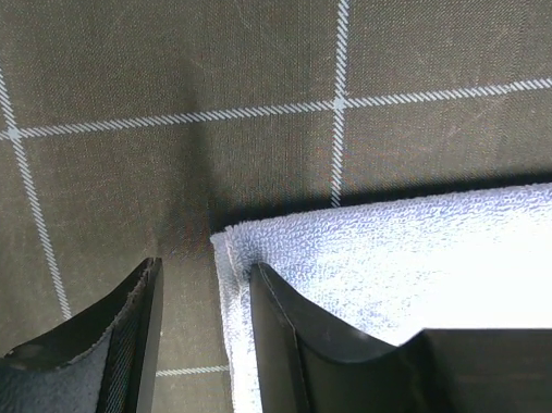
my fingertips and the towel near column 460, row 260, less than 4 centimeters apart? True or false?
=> false
